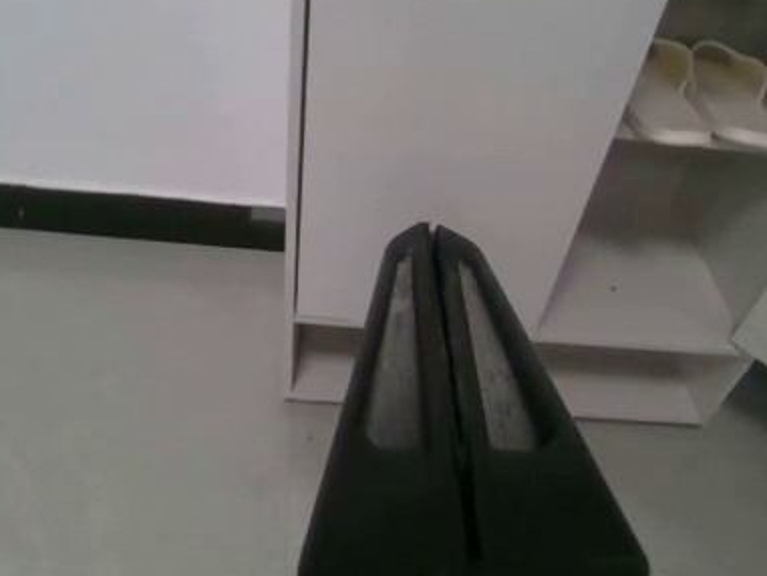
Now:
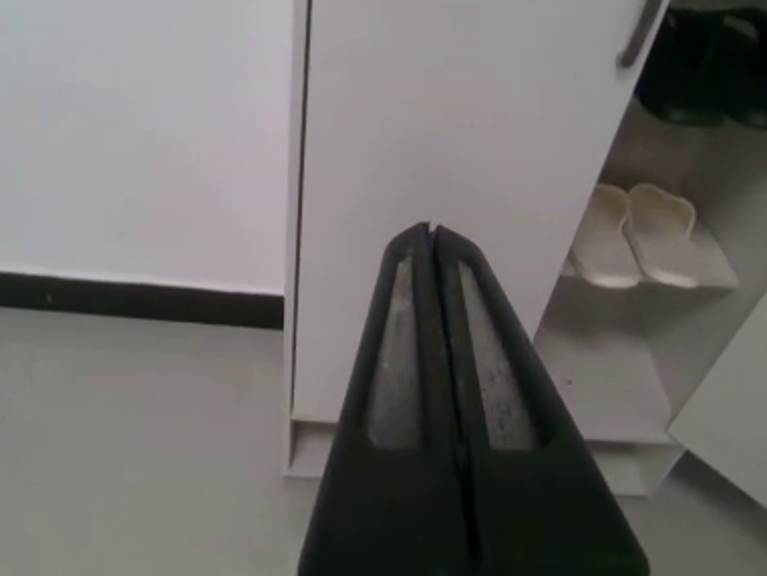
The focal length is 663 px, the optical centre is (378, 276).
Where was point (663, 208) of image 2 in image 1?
[729, 76]
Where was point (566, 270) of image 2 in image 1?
[621, 133]
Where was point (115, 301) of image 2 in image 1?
[95, 215]
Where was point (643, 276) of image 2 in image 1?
[714, 135]
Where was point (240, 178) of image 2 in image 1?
[235, 58]
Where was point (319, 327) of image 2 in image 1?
[328, 186]
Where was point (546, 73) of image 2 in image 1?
out of view
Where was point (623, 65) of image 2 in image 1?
out of view
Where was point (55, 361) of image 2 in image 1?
[25, 279]
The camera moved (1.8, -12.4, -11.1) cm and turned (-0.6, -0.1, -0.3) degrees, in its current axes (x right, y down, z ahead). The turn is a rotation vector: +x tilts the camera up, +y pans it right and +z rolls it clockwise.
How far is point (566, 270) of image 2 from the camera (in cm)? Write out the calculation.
Match in image 1: (621, 133)
Lens distortion: small
Corrected for the turn = (621, 133) rotated by (0.6, 0.1, 0.3) degrees = (624, 127)
Shift in y = 127 - 270 = -143 px
Pixels from centre = 127 - 276 = -149 px
Depth = (focal length × move down - pixels from centre × move ahead) / shift = (663 × (-12.4) - (-149) × (-11.1)) / (-143) = (-8221.2 - 1653.9) / (-143) = -9875.1 / (-143) = 69.1 cm
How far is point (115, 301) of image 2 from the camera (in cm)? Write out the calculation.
Match in image 1: (95, 215)
Lens distortion: small
Corrected for the turn = (95, 215) rotated by (0.6, 0.1, 0.3) degrees = (96, 207)
Shift in y = 207 - 301 = -94 px
Pixels from centre = 207 - 276 = -69 px
Depth = (focal length × move down - pixels from centre × move ahead) / shift = (663 × (-12.4) - (-69) × (-11.1)) / (-94) = (-8221.2 - 765.9) / (-94) = -8987.1 / (-94) = 95.6 cm
